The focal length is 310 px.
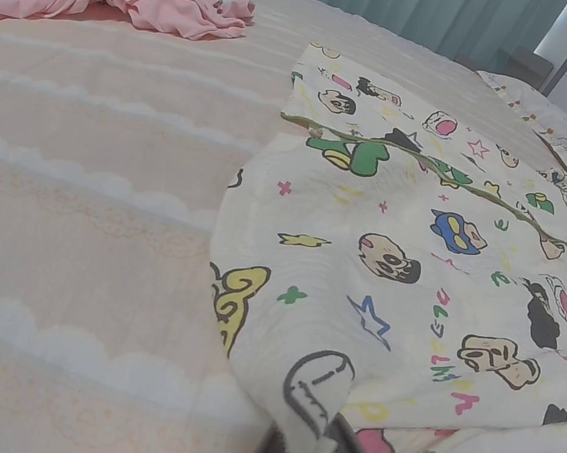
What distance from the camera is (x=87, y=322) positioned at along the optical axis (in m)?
0.10

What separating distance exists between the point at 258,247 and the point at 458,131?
33.6 centimetres

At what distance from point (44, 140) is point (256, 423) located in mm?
184

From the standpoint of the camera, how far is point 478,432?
0.10 meters

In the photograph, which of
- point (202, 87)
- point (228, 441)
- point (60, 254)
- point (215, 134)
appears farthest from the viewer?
point (202, 87)

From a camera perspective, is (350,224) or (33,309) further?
(350,224)

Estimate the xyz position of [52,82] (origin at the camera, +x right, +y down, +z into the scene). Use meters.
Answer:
(-0.178, -0.112, 0.197)

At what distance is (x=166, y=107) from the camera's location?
20.9cm

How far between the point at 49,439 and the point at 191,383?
5.0 cm

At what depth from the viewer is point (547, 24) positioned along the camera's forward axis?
1107 mm

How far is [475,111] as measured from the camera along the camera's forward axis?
55.7 centimetres

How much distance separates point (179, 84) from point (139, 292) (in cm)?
19.2

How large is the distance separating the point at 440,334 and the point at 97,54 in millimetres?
346

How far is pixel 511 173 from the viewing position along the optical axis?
325mm

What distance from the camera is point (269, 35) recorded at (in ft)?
1.39

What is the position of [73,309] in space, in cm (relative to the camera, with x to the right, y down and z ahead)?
(-7.7, 2.9, 9.9)

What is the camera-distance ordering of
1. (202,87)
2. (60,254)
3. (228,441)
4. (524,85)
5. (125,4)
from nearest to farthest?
(228,441) < (60,254) < (202,87) < (125,4) < (524,85)

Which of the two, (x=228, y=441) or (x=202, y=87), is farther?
(x=202, y=87)

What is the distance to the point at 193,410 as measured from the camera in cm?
8.9

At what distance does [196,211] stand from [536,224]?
302mm

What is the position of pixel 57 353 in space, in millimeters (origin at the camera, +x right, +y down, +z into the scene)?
(-78, 42, 87)

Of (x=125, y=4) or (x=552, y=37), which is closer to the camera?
(x=125, y=4)

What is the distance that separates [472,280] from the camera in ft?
0.51
